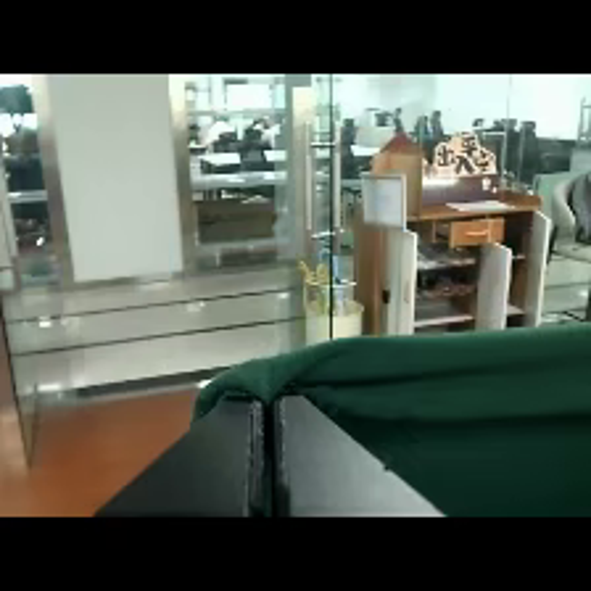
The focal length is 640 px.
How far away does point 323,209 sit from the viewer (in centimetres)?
198.8

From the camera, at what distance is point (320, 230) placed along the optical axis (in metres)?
2.002

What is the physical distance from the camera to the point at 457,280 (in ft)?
7.460

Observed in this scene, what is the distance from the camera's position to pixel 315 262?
2016 millimetres

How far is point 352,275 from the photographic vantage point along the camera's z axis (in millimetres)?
2141
